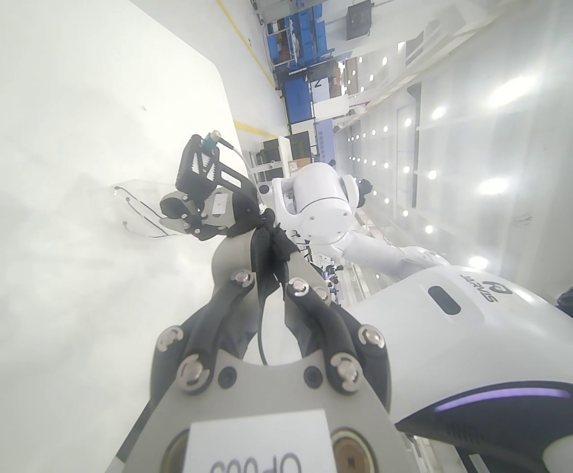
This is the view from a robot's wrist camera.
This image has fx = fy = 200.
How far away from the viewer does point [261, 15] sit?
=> 419.7 cm
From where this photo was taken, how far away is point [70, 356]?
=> 21.9 cm
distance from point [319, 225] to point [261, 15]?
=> 605.7 cm
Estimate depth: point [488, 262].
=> 389.3 cm
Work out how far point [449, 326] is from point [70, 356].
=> 51.3 cm
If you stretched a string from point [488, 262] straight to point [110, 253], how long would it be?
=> 570.2 cm
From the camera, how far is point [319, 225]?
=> 28.8 cm
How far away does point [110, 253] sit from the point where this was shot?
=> 27.5 cm
